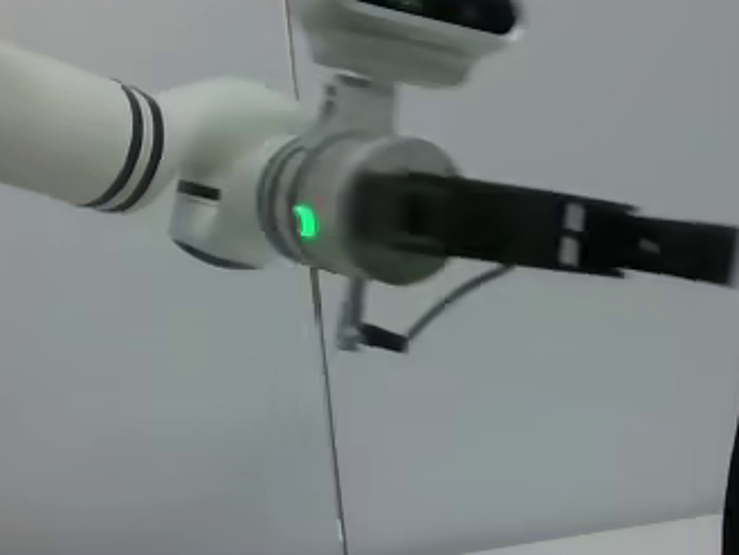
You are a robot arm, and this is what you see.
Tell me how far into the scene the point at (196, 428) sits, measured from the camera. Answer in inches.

The camera is 34.5 in from the point at (196, 428).

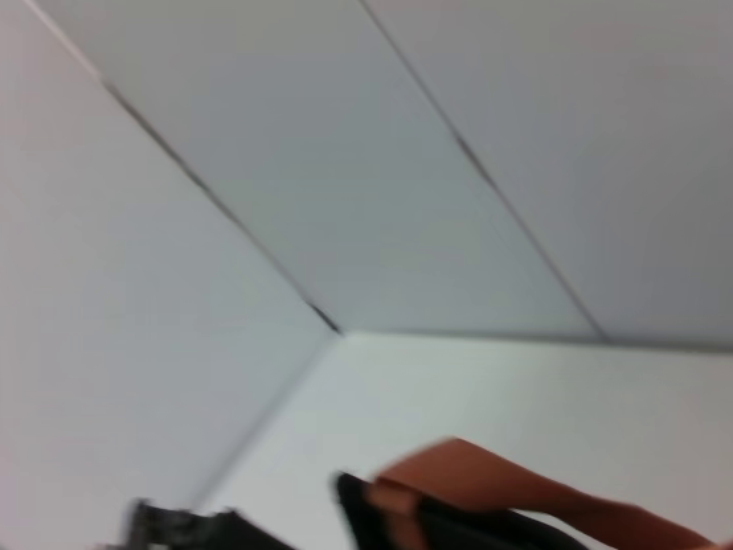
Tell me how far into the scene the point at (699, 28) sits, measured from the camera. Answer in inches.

The camera is 14.5 in from the point at (699, 28).

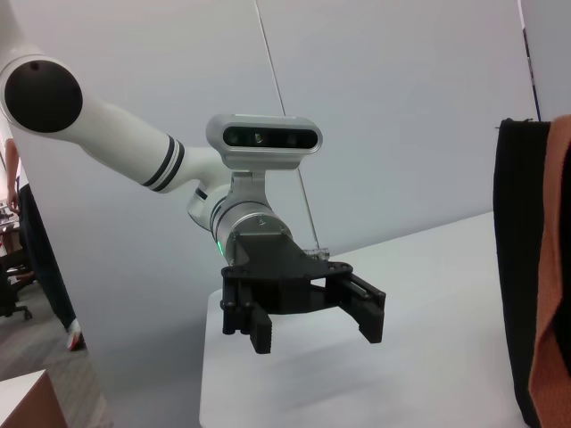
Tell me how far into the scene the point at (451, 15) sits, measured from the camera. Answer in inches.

The camera is 33.1 in from the point at (451, 15).

